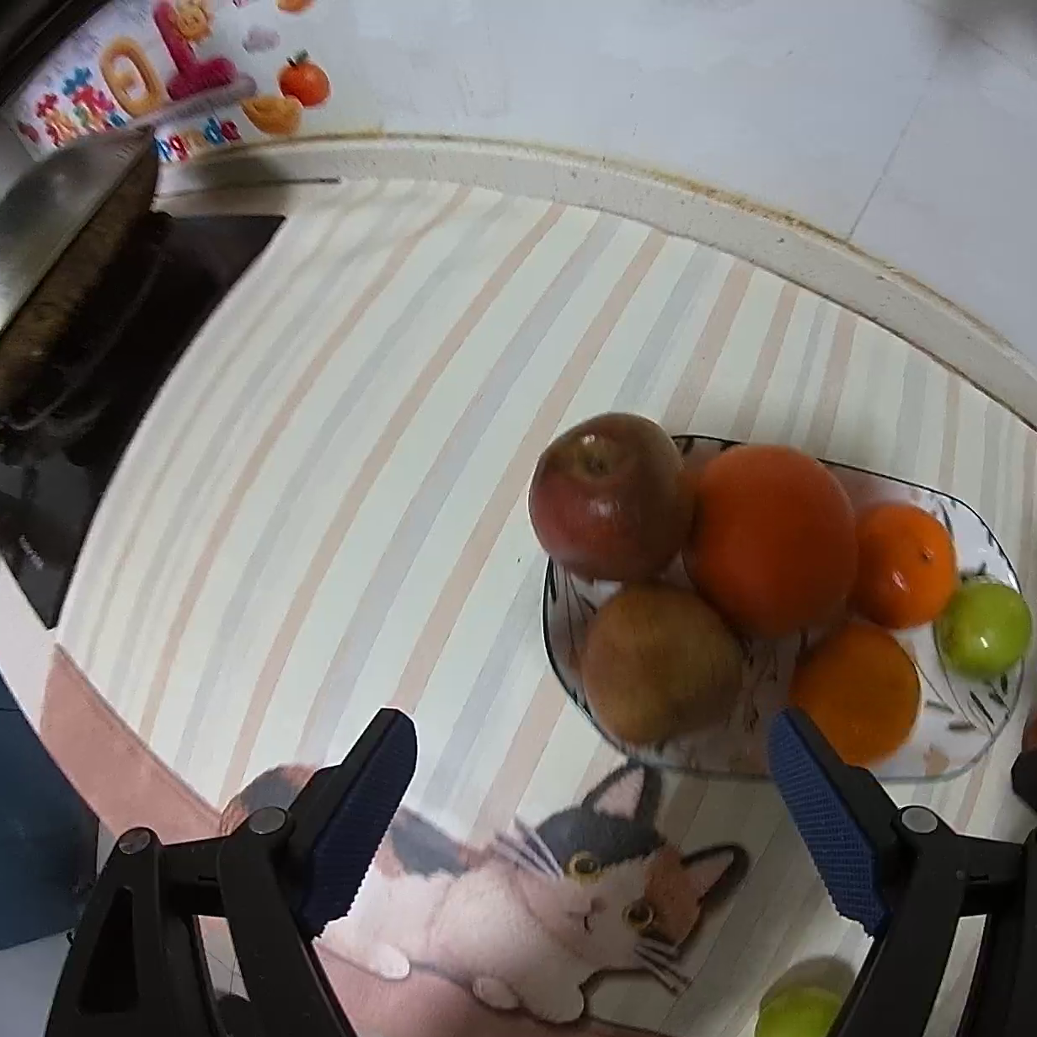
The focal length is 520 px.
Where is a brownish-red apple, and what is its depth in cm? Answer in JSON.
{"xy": [611, 492], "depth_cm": 17.3}
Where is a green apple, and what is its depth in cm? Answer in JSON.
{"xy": [986, 625], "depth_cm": 19.9}
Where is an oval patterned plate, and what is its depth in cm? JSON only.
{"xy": [962, 713], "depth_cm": 22.7}
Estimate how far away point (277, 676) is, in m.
0.238
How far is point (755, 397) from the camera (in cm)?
27.9
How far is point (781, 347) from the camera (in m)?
0.288
